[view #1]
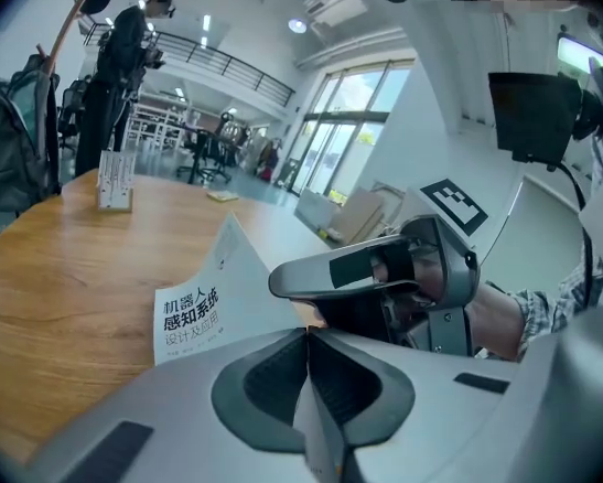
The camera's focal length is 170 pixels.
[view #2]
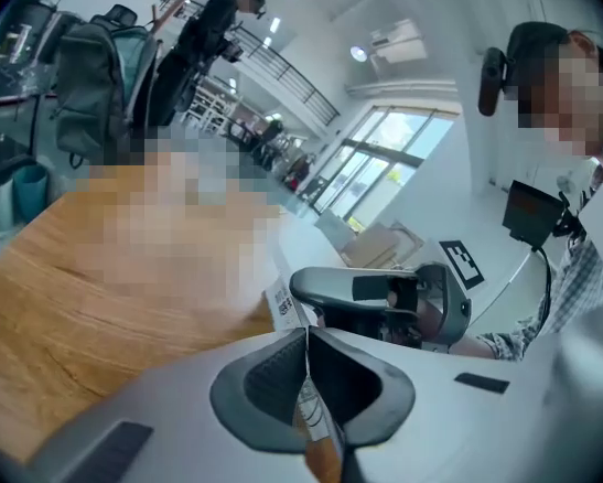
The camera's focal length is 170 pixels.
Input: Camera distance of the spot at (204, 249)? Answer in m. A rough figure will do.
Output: ~0.3 m.
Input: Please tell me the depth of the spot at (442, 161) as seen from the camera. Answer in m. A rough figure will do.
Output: ~2.4 m.
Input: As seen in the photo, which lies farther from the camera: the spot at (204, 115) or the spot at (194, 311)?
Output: The spot at (204, 115).
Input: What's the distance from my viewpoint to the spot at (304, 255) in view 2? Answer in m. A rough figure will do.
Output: ~0.6 m.
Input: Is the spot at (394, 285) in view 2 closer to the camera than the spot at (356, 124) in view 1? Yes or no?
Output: Yes.
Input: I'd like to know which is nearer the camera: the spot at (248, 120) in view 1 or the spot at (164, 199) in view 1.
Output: The spot at (164, 199) in view 1.
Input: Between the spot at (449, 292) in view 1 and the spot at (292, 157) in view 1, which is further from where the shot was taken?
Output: The spot at (292, 157) in view 1.
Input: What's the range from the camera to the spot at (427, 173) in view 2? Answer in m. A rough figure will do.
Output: ~2.6 m.
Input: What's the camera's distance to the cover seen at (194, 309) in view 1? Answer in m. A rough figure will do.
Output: ~0.2 m.
